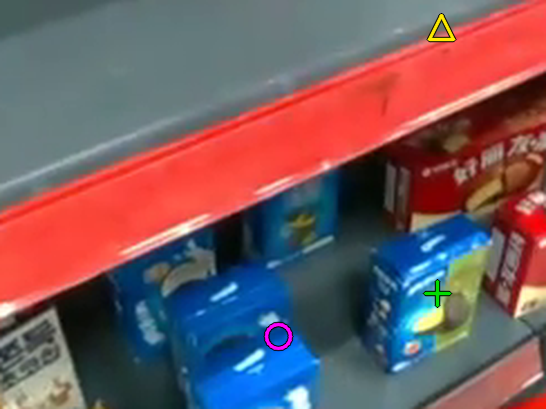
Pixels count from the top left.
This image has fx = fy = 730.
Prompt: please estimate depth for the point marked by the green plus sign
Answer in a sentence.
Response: The depth of the point marked by the green plus sign is 686 mm.

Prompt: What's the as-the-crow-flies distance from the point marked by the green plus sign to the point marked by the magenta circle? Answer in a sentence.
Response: The vector from the point marked by the green plus sign to the point marked by the magenta circle has a length of 177 mm.

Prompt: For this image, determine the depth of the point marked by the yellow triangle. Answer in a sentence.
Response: The estimated depth of the point marked by the yellow triangle from the camera is 386 mm.

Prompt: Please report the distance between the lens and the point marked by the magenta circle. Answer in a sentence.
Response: The distance from the camera to the point marked by the magenta circle is 588 mm.

